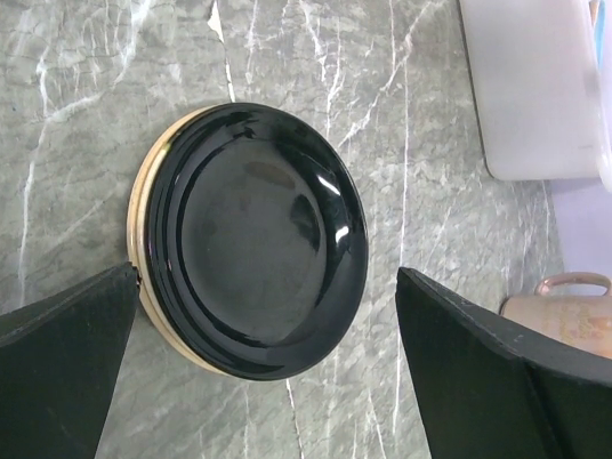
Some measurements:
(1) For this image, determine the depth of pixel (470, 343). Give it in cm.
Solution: Around 9.0 cm.
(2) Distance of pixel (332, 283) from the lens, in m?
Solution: I'd estimate 0.279 m.
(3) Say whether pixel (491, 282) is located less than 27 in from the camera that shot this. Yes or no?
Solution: yes
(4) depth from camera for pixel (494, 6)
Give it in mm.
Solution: It's 493 mm away.
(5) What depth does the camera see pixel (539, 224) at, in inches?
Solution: It's roughly 25.7 in from the lens.
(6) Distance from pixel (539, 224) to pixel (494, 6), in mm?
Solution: About 314 mm.
